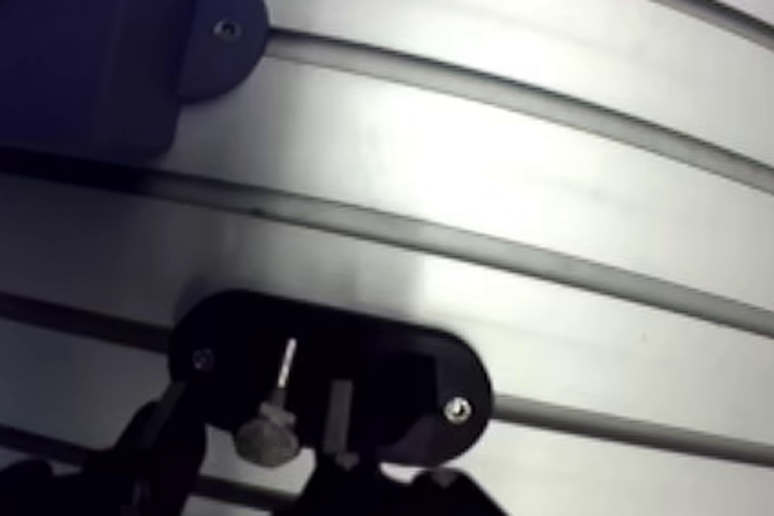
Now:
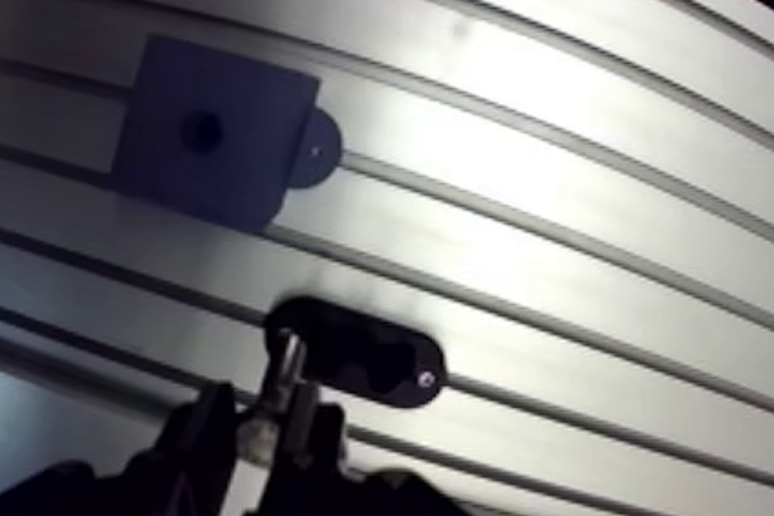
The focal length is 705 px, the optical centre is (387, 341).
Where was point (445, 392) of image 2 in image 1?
[493, 428]
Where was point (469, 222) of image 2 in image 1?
[499, 128]
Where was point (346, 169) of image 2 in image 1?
[280, 59]
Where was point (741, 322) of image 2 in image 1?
out of view
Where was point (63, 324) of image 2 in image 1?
out of view
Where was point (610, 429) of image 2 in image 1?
[743, 450]
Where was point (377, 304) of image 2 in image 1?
[359, 291]
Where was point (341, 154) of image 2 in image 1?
[268, 36]
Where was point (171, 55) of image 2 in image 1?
out of view
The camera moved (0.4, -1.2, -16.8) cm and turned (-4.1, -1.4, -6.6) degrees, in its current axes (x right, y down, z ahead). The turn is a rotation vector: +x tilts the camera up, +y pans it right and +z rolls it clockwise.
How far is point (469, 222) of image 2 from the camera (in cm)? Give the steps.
In image 1: (499, 128)
Lens distortion: too large to triangulate
Estimated depth ~ 37.1 cm
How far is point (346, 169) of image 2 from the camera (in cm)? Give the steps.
In image 1: (280, 59)
Lens distortion: too large to triangulate
Estimated depth ~ 36.3 cm
